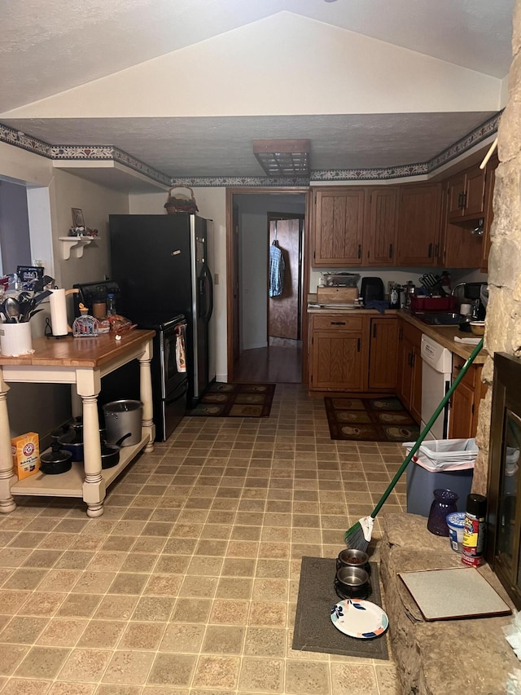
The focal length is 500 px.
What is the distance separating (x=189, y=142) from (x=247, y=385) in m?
2.62

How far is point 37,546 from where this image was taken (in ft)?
7.99

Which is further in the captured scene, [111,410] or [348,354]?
[348,354]

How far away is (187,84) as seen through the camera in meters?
2.80

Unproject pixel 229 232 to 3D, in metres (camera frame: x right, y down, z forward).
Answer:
(-0.32, -1.20, 5.28)

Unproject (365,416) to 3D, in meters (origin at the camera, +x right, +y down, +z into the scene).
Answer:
(0.90, 0.60, 4.34)

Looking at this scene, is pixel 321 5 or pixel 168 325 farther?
pixel 168 325

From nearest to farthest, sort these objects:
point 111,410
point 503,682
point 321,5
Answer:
point 503,682 < point 321,5 < point 111,410

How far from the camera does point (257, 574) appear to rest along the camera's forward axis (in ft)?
7.27

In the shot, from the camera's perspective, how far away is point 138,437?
3381 mm

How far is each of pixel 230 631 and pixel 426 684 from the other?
81 cm

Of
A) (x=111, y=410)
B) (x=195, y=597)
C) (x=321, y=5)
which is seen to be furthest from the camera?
(x=111, y=410)

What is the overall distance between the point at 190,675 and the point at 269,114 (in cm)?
265

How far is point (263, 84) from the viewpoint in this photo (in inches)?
108

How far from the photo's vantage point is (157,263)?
4.34 meters

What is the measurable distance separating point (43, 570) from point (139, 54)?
2625 millimetres

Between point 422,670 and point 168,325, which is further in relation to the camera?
point 168,325

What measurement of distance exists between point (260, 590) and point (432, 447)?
104cm

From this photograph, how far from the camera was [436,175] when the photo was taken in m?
4.30

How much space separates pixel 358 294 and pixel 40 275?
3.28m

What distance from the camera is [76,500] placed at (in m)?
2.93

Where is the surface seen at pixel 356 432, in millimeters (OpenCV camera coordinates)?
(754, 667, 3973)

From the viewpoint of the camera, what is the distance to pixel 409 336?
14.3 feet
